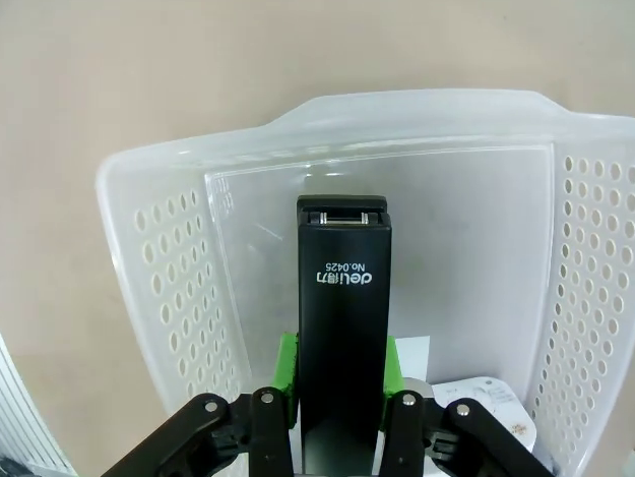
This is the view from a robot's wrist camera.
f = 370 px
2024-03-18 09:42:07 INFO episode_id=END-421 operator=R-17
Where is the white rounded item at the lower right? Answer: The white rounded item is in the translucent white basket.
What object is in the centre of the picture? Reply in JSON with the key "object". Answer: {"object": "black stapler"}
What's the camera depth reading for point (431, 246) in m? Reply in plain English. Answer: The camera sees point (431, 246) at a depth of 0.191 m.
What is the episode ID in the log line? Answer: The episode ID is END-421.
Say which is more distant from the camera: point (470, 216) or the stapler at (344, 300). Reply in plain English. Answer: Of the pair point (470, 216) and the stapler at (344, 300), the one farther out is point (470, 216).
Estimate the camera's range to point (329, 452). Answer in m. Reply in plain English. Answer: In camera coordinates, point (329, 452) has a depth of 0.130 m.
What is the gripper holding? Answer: The gripper is holding a black stapler between its green fingertips.
